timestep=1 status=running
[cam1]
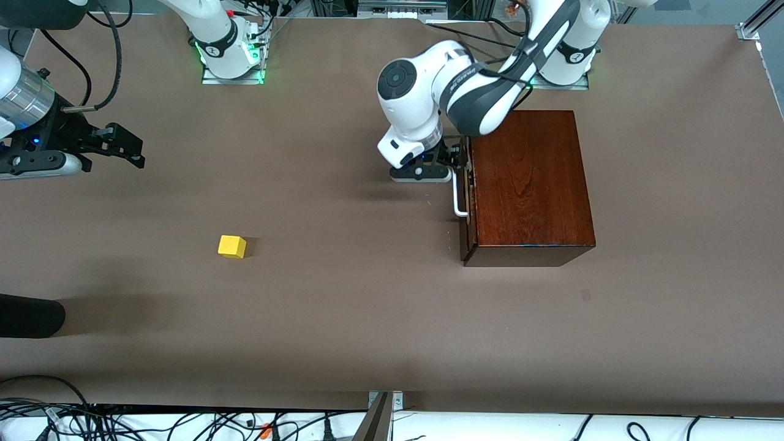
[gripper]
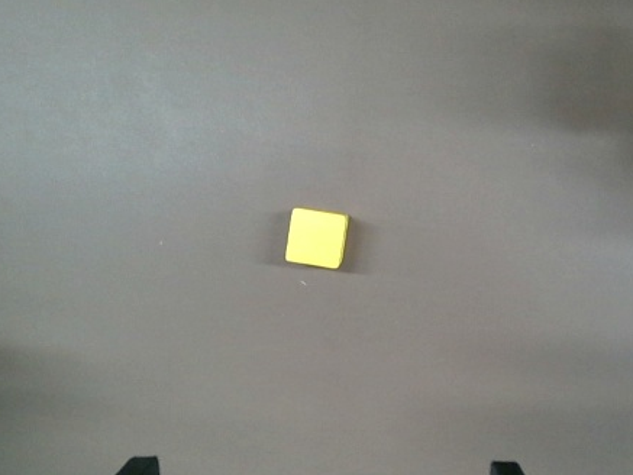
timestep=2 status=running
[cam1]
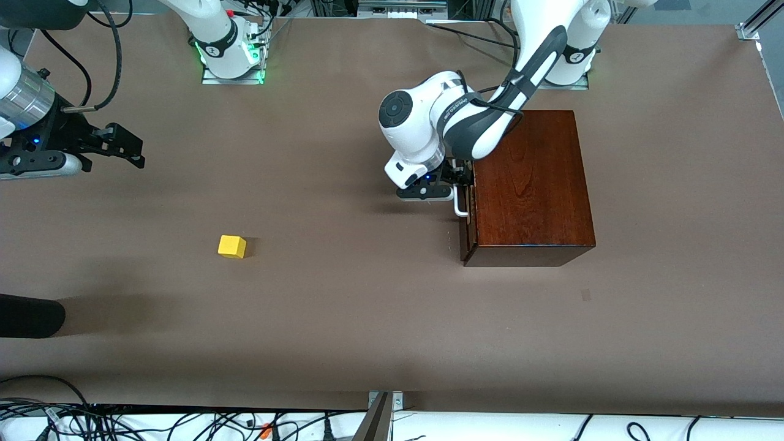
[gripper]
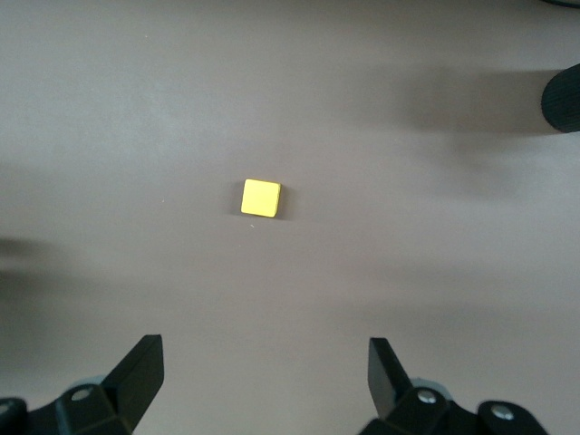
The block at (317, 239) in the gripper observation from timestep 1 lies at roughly 52 centimetres from the camera.
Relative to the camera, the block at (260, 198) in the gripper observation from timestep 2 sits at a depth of 51 centimetres.
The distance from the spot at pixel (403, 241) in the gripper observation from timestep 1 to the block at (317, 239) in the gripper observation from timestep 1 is 9 centimetres.
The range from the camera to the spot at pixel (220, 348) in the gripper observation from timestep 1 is 58 centimetres.
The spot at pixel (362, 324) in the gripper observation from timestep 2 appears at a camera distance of 58 centimetres.
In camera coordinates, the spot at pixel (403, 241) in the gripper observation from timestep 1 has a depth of 56 centimetres.
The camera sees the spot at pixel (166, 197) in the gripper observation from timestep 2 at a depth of 57 centimetres.
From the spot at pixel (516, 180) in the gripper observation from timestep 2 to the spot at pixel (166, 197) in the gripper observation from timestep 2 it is 56 centimetres.
